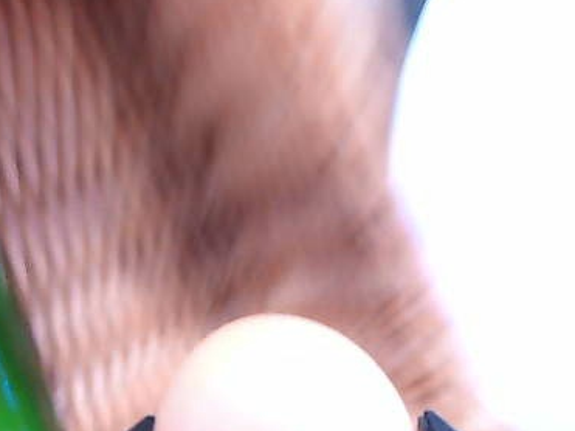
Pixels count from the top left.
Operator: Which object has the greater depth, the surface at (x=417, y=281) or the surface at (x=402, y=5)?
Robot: The surface at (x=402, y=5)
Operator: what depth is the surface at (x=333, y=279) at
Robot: 18 cm
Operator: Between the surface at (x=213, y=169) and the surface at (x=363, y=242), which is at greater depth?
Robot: The surface at (x=213, y=169)
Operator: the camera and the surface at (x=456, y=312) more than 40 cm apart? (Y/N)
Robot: N
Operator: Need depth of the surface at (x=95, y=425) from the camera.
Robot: 19 cm
